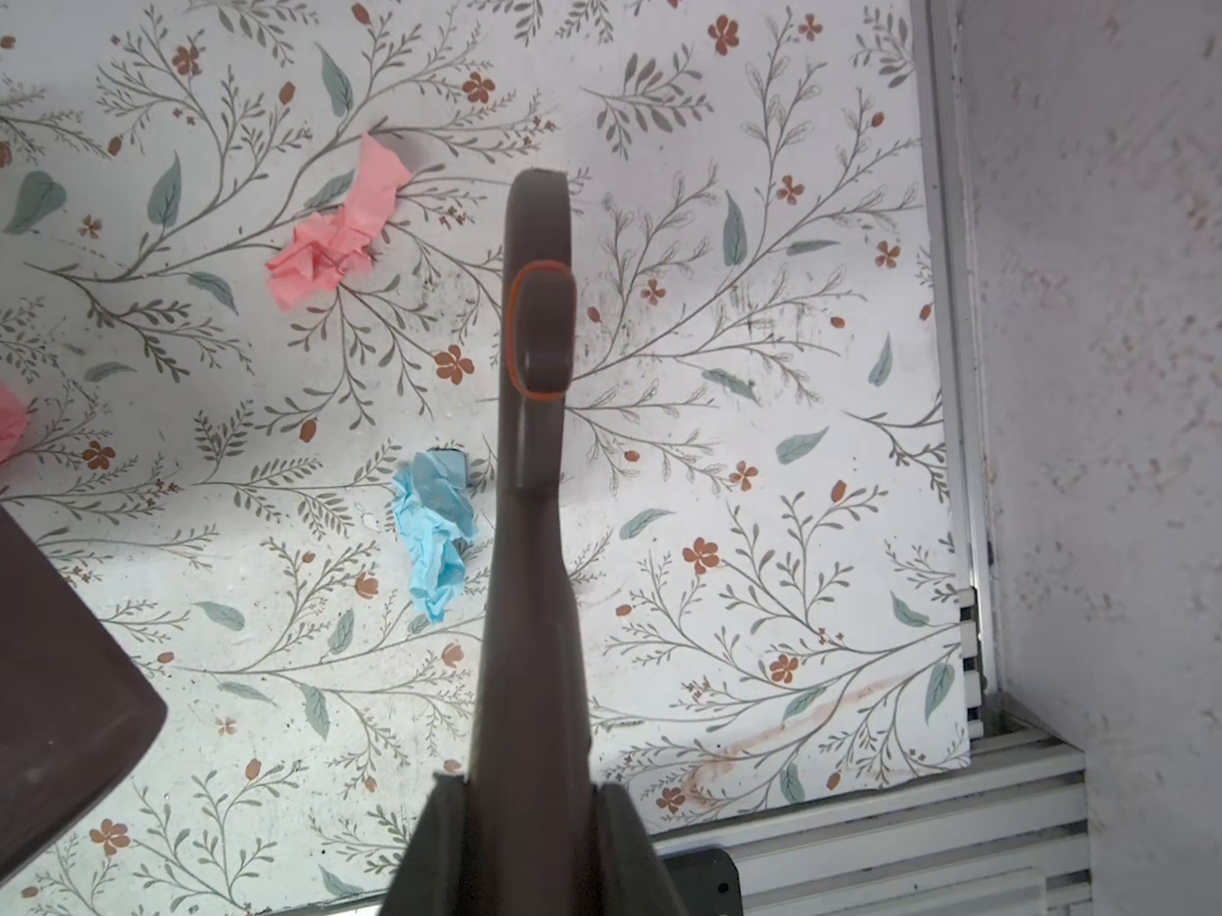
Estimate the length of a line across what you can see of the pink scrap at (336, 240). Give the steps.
Actual size: about 8.5 cm
Opposite edges: (284, 310), (398, 159)
Size in pixels = sqrt((398 - 284)^2 + (310 - 159)^2) = 189 px
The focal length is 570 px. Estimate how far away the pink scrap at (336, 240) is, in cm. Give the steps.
Depth = focal length * actual size / size in pixels = 570 * 8.5 / 189 = 25.6 cm
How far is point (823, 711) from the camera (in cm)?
31.9
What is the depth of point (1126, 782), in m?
0.311
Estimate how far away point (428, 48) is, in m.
0.278
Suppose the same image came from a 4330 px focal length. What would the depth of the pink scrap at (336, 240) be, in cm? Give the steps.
Depth = focal length * actual size / size in pixels = 4330 * 8.5 / 189 = 194.7 cm
